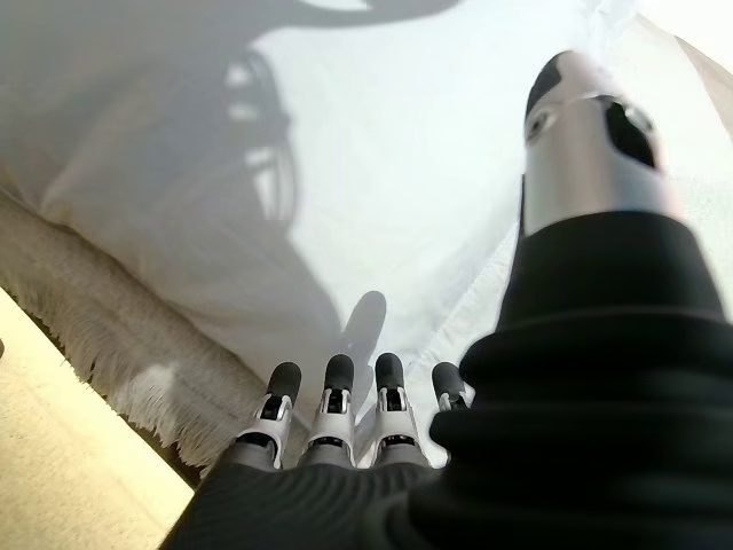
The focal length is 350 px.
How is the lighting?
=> Strong, bright light casts distinct shadows on the fabric and washes out some areas.
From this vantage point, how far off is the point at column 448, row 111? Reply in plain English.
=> Relative to the camera, the point at column 448, row 111 sits at a depth of 21.6 centimetres.
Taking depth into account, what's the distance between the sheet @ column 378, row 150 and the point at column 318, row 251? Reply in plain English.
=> Measured in 3D, the distance from the sheet @ column 378, row 150 to the point at column 318, row 251 is 7.1 centimetres.
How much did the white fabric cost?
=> I can't tell the fabric's price from a photo.
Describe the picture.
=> A black and silver robotic hand is held over smooth white fabric, with a shaggy, fringed pale textile beside it and shadows falling across the scene.
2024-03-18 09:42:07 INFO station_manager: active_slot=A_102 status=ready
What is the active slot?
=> The active slot is A_102.
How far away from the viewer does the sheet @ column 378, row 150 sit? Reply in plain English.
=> The sheet @ column 378, row 150 appears at a camera distance of 20.8 centimetres.
